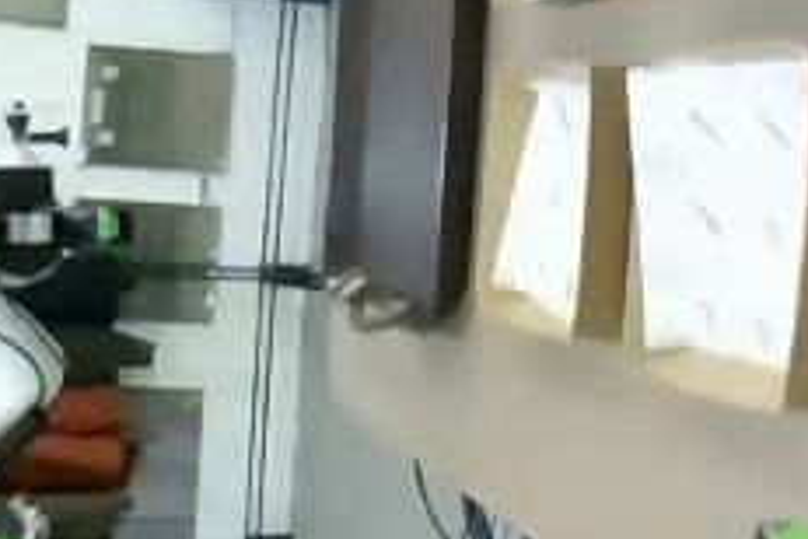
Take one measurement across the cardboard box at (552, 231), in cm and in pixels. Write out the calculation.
Actual size ≈ 15.2 cm
Edge pixels: (552, 68), (552, 337)
Apparent size = 337 - 68 = 269 px
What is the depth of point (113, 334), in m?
4.284
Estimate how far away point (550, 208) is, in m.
0.722
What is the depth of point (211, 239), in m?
4.460
